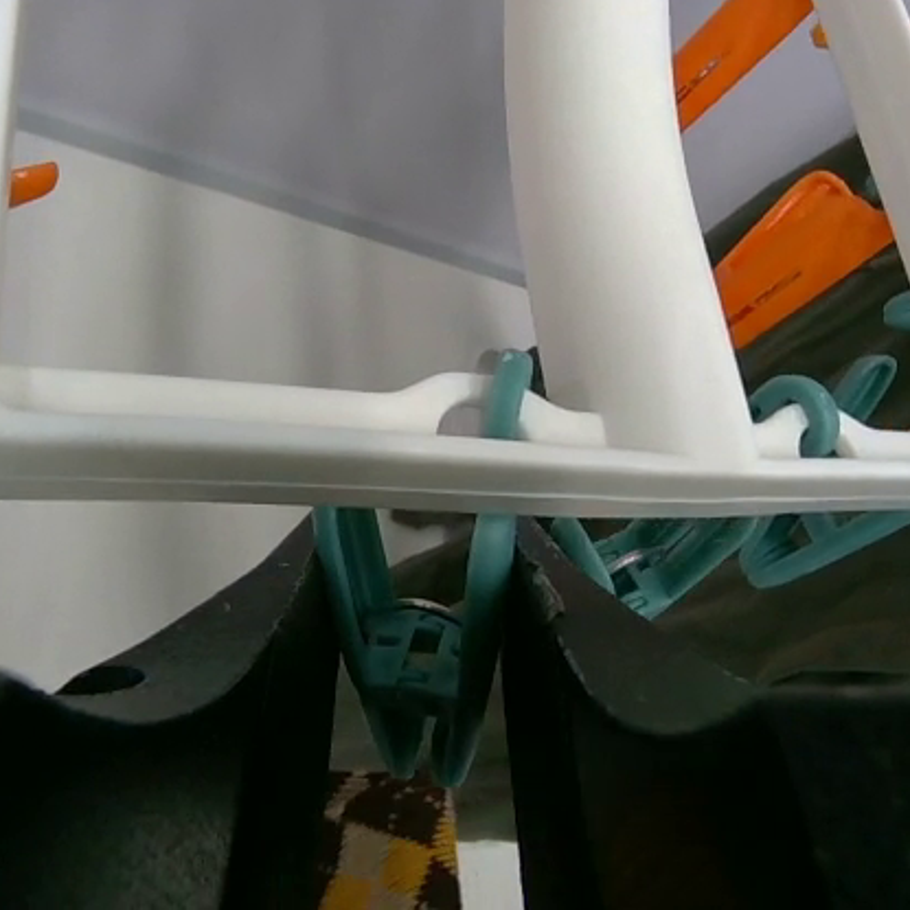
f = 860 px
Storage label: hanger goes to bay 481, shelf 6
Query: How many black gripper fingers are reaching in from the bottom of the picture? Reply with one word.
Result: Two
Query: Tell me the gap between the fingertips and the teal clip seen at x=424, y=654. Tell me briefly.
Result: Straight-line range from the fingertips to the teal clip seen at x=424, y=654: 1.4 inches.
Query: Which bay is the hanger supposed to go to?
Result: The hanger should go to bay 481.
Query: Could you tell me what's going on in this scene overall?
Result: A black gripper is positioned around a teal plastic clip hanging from a white plastic frame that looks like a drying hanger. More teal clips and some orange plastic pieces are visible around the frame. Behind it are pale surfaces, dark fabric and a bit of patterned brown and yellow cloth.
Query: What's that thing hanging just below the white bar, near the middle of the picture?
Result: A teal plastic clip
